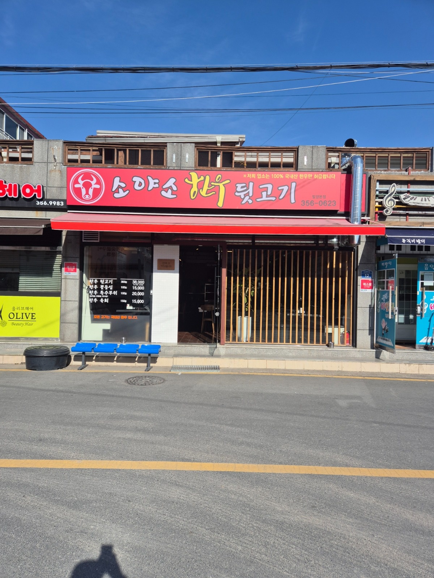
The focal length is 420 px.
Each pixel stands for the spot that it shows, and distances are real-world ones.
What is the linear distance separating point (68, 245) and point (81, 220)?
1310 mm

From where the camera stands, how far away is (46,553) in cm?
299

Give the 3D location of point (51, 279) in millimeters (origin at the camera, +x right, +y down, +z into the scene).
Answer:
(-4398, -255, 11148)

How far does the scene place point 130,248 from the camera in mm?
11266

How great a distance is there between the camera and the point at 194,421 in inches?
235

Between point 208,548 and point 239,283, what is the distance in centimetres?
842

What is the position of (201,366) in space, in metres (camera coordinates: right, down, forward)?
(-0.36, 1.80, 9.69)

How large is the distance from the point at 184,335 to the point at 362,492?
8994mm

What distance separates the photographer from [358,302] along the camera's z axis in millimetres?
10977

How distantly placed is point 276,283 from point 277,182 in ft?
8.74

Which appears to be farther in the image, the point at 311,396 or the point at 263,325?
the point at 263,325

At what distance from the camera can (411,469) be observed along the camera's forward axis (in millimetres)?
4496

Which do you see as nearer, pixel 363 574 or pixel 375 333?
pixel 363 574

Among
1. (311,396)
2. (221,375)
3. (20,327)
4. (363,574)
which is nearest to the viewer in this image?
(363,574)

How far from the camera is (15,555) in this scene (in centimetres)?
296

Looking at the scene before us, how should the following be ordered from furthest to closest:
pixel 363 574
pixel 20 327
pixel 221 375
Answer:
pixel 20 327, pixel 221 375, pixel 363 574

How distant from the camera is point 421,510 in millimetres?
3693

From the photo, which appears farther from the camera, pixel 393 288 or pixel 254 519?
pixel 393 288

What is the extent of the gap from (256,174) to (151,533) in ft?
30.8

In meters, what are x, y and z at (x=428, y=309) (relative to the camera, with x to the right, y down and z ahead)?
(5.54, 0.54, 10.95)

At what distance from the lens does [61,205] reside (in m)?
11.1

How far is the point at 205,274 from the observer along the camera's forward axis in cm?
1465

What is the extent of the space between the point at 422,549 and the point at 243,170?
949cm
